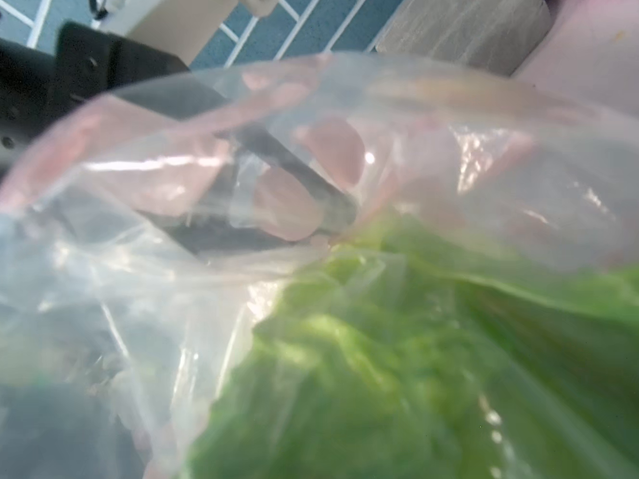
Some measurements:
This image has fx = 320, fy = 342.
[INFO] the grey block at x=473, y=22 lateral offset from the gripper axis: 3.5 in to the right.
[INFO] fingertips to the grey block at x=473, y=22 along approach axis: 7.7 in.
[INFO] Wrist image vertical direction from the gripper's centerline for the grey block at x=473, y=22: Up.
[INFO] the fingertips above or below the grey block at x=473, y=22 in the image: Below.
